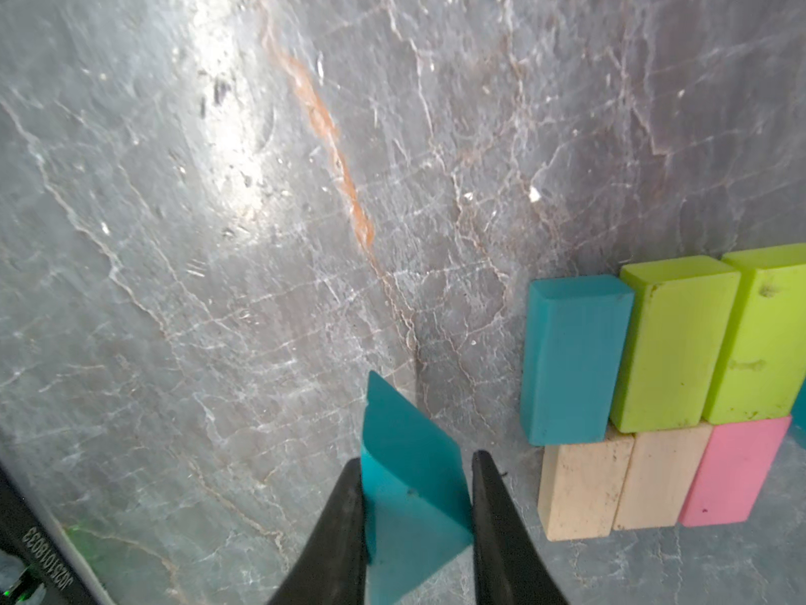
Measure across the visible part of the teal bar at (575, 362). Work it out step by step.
Physical size ~ 6.2 cm
Endpoints: (570, 444), (582, 277)
Apparent size = sqrt((582 - 570)**2 + (444 - 277)**2) = 167 px
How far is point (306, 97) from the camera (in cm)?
9.6
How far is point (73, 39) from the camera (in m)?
0.089
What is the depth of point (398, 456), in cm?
8.5
